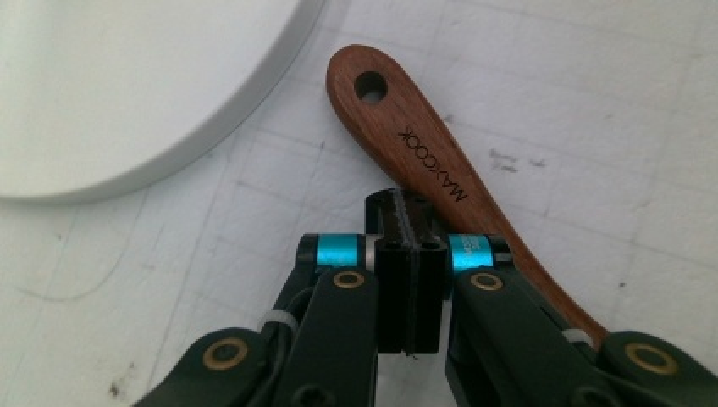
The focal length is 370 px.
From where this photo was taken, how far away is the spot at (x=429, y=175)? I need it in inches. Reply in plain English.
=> The distance between the lens and the spot at (x=429, y=175) is 3.7 in.
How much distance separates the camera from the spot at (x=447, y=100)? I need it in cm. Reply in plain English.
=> The z-distance from the camera to the spot at (x=447, y=100) is 11.5 cm.
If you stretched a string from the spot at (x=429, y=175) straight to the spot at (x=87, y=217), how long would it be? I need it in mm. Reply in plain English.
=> The segment joining the spot at (x=429, y=175) and the spot at (x=87, y=217) has a length of 122 mm.
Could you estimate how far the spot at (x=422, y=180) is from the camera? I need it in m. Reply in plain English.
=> From where the picture was taken, the spot at (x=422, y=180) is about 0.095 m away.
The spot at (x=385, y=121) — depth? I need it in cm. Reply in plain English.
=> The estimated depth of the spot at (x=385, y=121) from the camera is 10.6 cm.
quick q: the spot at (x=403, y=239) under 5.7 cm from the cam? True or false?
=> False
